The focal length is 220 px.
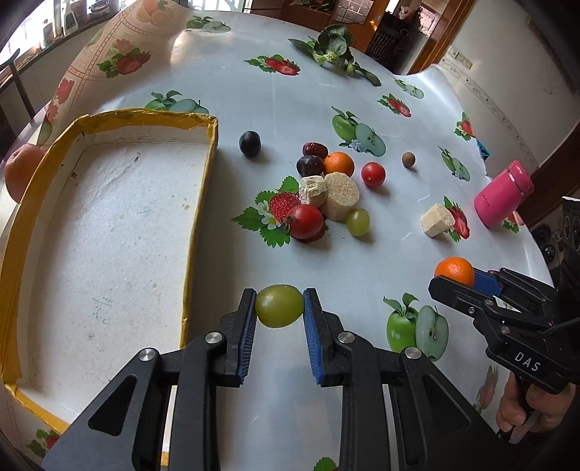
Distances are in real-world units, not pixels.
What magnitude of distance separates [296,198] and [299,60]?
0.30 metres

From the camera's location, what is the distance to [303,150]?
23.8cm

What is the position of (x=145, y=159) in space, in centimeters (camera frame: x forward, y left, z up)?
(19.4, 14.1, 8.2)

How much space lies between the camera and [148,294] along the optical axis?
0.15 m

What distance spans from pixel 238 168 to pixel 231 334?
0.18 meters

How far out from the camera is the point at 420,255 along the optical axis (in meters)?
0.22

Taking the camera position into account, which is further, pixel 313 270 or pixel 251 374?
pixel 313 270

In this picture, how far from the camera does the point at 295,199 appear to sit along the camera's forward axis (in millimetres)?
217

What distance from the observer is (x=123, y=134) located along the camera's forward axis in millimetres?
178

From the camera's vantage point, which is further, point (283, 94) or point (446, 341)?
point (283, 94)

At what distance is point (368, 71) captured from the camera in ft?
1.22

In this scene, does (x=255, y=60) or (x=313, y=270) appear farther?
(x=255, y=60)

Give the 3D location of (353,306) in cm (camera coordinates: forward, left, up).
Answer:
(17.8, -6.3, -5.9)

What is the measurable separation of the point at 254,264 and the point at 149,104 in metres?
0.25

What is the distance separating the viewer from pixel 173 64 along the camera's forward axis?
0.773ft

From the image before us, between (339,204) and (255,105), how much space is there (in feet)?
0.56

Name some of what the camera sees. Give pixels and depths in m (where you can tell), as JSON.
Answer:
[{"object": "pink bottle", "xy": [504, 193]}, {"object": "green grape", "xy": [279, 308], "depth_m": 0.108}, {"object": "red date", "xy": [314, 148], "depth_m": 0.231}, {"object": "tray", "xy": [134, 235], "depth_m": 0.163}]

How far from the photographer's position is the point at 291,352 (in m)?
0.15
